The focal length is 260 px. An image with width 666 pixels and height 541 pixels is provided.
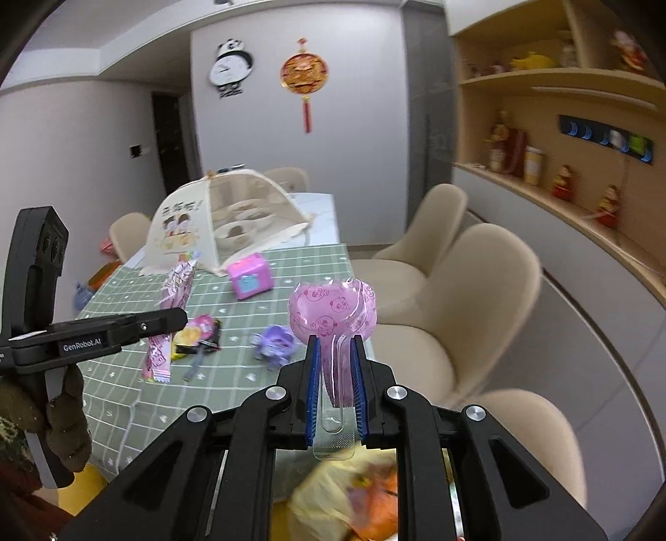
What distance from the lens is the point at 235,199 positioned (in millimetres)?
1012

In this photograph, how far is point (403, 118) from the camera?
5.711ft

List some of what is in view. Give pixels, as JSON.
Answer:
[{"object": "clear pink lollipop wrapper", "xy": [333, 308]}]

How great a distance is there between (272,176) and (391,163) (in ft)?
3.311

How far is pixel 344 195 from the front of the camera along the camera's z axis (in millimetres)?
2130

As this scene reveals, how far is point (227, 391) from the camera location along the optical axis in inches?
14.57

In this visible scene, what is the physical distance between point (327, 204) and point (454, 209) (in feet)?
1.872

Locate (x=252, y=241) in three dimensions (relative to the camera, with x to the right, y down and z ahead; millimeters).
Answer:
(-257, -125, 790)

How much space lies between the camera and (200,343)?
0.440 m

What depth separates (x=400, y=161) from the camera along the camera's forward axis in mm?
1947

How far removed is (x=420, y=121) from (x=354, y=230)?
44.92 inches

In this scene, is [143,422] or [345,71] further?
[345,71]

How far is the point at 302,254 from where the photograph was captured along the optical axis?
752 mm

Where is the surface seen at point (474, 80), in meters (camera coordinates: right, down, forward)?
(0.647, -0.912, 0.774)

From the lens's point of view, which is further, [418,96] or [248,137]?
[248,137]

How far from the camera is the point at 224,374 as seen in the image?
399 millimetres

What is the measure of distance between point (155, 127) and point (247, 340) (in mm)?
3808

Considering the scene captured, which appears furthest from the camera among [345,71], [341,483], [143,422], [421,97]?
[345,71]
